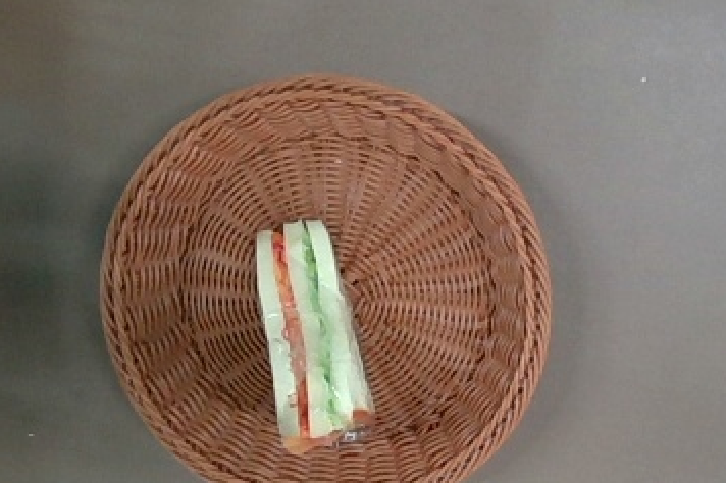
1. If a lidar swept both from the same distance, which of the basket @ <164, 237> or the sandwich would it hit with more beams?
The basket
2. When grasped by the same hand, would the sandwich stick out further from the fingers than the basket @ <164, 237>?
No
